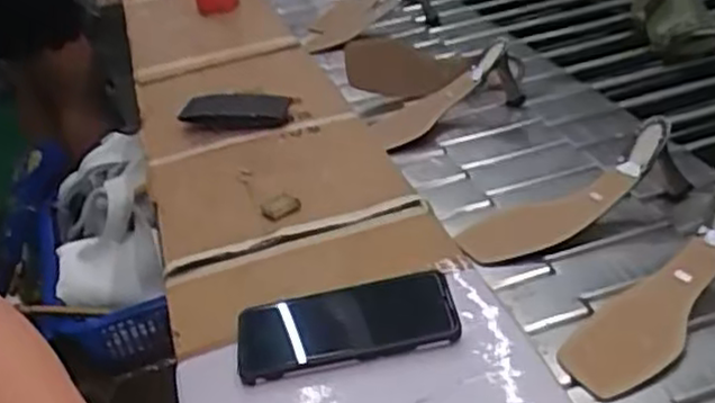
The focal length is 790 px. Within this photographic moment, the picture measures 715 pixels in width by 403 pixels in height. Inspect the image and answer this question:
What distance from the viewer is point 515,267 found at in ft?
2.360

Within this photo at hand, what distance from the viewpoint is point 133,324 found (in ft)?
3.119

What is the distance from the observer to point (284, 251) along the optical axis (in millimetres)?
724

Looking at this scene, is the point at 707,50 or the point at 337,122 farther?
the point at 707,50

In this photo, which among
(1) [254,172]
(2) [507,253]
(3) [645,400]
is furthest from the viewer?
(1) [254,172]

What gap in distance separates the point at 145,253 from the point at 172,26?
1.529ft

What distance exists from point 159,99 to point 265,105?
0.165 metres

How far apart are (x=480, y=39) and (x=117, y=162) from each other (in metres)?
0.554

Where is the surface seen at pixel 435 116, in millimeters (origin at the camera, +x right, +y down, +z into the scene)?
(99, -107, 1006)

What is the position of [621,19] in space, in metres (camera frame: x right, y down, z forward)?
(0.400, -0.276, 1.205)

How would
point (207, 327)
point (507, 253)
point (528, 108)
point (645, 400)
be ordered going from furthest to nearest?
1. point (528, 108)
2. point (507, 253)
3. point (207, 327)
4. point (645, 400)

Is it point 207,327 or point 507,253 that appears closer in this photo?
point 207,327

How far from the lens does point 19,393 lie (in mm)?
329

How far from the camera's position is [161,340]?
37.64 inches

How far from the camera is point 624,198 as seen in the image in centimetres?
77.2

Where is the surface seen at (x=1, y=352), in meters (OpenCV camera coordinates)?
(-0.154, 0.066, 0.345)

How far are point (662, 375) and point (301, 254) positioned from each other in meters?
0.315

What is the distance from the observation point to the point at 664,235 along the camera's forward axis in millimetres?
737

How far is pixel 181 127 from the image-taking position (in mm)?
959

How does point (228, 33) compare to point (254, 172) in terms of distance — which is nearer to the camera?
point (254, 172)

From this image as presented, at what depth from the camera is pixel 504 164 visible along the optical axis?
87.9 cm

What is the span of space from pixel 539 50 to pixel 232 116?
47.8 cm

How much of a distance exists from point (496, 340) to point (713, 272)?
0.645ft
